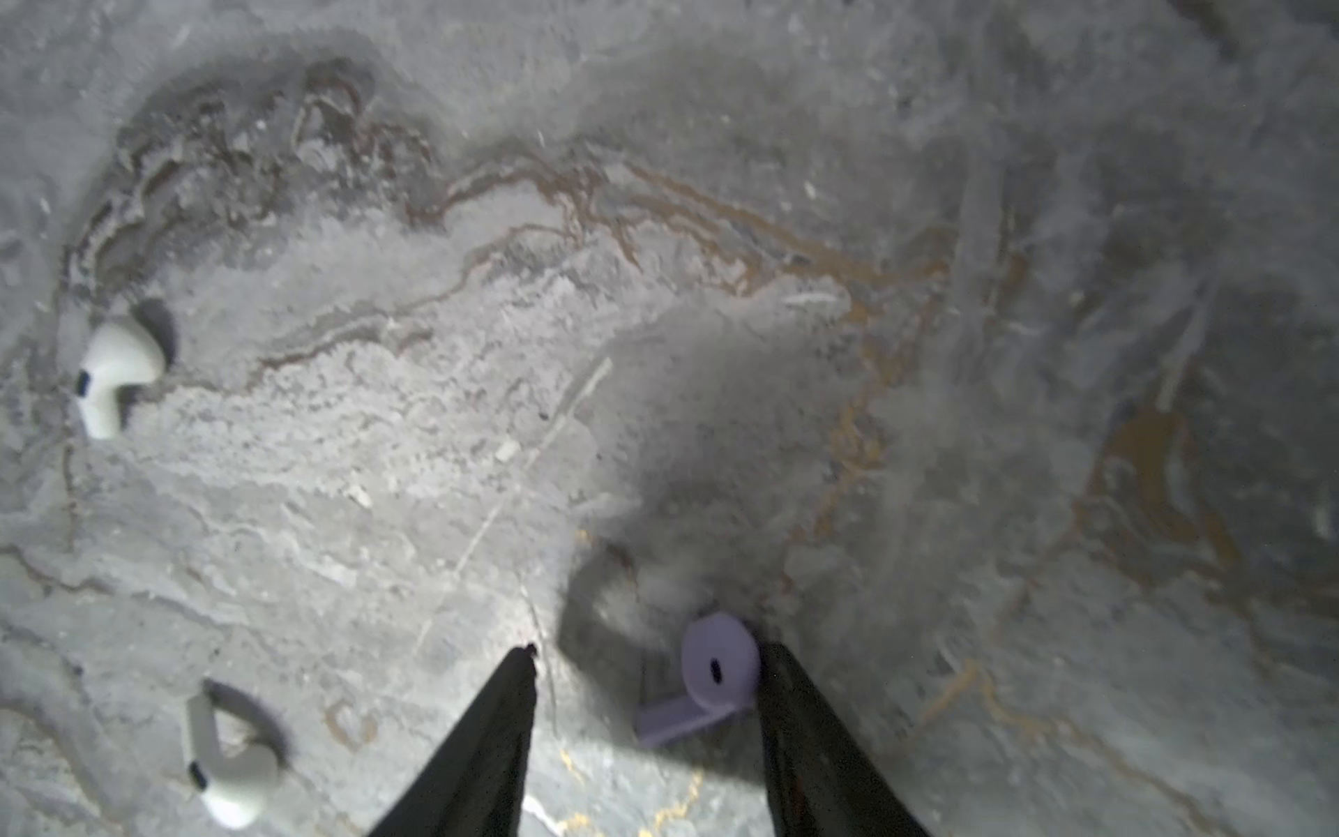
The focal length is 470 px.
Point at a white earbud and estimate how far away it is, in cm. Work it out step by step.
Location: (234, 782)
Edge pixels: (185, 735), (266, 803)
Apparent span = √((266 − 185)² + (803 − 735)²) = 106 px
Actual span ≈ 2.5 cm
Depth = focal length × actual span ÷ apparent span = 470 × 2.5 ÷ 106 = 11.1 cm
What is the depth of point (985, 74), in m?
0.087
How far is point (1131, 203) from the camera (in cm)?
8.3
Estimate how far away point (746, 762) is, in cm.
9.9
